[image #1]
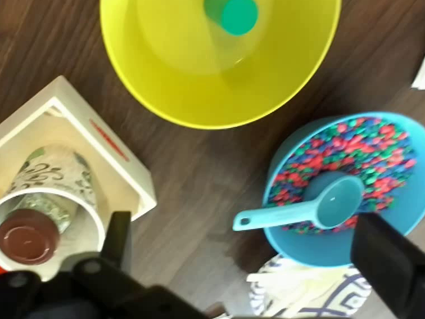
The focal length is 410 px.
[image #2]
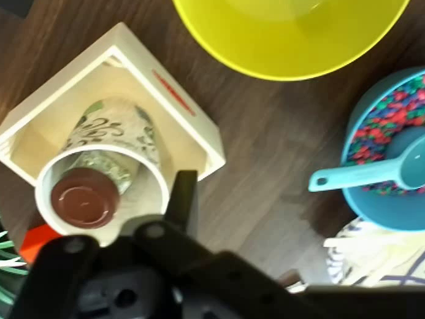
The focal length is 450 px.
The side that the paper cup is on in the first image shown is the left.
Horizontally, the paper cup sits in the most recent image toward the left.
